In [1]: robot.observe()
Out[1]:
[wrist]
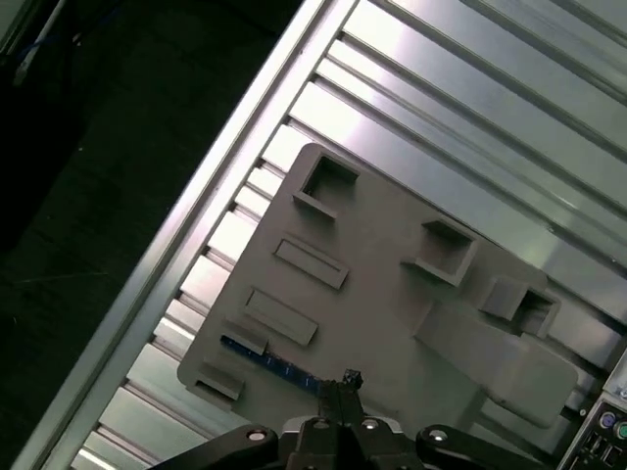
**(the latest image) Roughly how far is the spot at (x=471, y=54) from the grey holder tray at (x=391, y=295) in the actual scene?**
20.0 centimetres

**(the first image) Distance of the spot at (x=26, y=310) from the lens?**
109.3 centimetres

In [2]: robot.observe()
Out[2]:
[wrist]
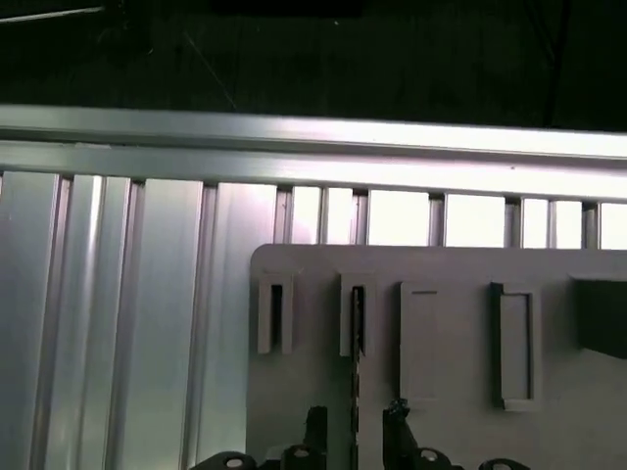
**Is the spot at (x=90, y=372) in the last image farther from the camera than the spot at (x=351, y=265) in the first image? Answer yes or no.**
no

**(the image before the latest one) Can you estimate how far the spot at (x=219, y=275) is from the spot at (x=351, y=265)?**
10.1 centimetres

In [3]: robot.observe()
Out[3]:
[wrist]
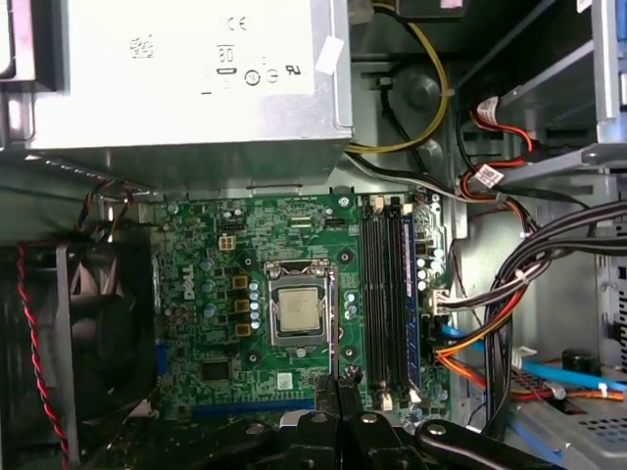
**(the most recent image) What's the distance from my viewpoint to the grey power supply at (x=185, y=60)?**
15.7 centimetres

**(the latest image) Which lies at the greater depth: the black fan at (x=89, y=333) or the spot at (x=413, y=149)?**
the spot at (x=413, y=149)

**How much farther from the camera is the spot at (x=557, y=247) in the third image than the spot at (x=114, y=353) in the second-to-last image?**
4.6 centimetres

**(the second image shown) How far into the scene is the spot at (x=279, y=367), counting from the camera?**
19.3 centimetres

